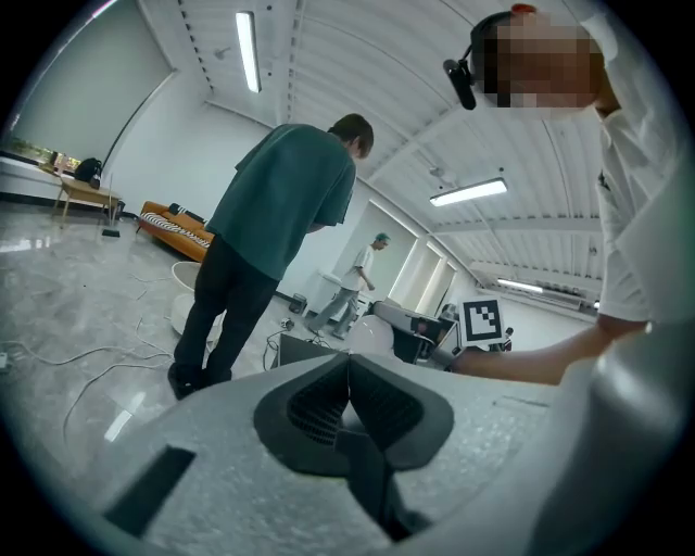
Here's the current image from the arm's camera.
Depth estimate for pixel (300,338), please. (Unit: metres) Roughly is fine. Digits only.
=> 1.93
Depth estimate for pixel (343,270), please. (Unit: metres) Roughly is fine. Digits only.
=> 3.34
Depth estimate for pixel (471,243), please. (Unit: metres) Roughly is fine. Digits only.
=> 3.35
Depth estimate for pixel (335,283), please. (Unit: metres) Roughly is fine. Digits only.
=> 2.71
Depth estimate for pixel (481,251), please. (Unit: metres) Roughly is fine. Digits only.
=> 3.37
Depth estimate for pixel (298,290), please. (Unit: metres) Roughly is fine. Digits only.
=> 3.04
